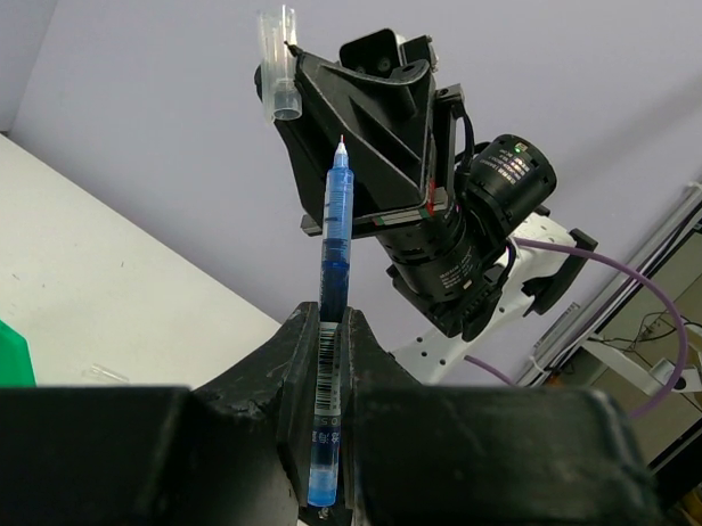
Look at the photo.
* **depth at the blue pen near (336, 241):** 14.9 centimetres.
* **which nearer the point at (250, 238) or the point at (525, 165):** The point at (525, 165).
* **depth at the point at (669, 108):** 64.0 centimetres.
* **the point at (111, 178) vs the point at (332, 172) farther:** The point at (111, 178).
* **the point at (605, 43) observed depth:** 63.3 centimetres.
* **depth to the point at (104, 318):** 52.8 centimetres.
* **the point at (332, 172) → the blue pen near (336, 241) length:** 2.5 centimetres.
